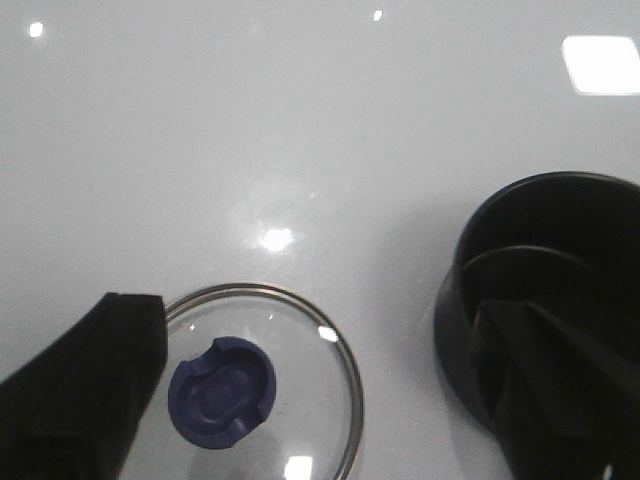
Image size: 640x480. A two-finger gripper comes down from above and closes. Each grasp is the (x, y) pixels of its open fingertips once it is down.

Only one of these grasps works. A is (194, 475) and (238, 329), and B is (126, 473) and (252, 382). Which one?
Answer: A

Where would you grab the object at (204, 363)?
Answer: [[169, 449], [284, 355]]

